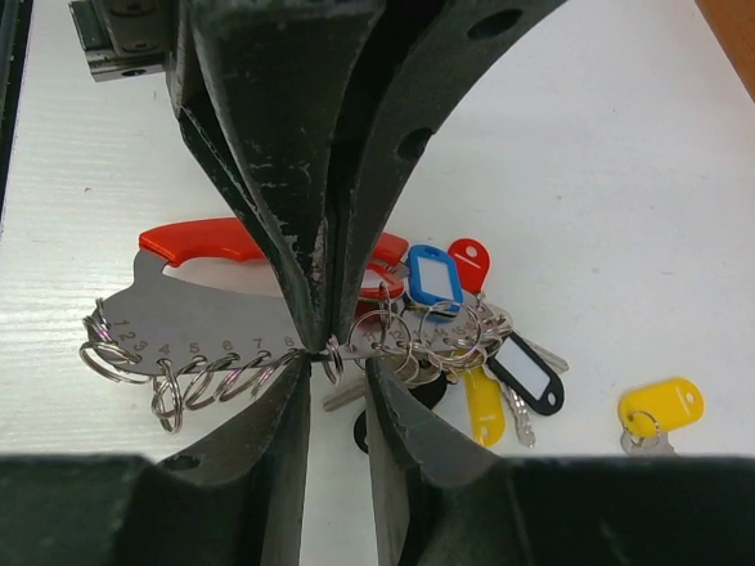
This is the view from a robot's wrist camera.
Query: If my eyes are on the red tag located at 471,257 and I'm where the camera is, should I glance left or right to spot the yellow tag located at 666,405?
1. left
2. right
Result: 2
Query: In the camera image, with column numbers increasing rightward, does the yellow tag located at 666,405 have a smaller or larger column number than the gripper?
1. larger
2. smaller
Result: 1
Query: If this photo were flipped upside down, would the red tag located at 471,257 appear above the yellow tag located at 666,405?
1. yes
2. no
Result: 2
